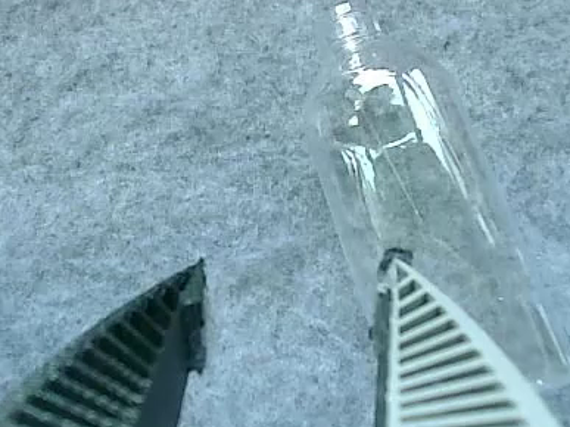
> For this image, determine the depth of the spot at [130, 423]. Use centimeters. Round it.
That's 9 centimetres.
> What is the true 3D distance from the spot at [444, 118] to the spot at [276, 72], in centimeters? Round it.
About 5 centimetres.
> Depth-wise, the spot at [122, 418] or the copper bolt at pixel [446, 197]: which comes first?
This photo doesn't show any copper bolt.
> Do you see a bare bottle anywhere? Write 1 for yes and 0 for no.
1
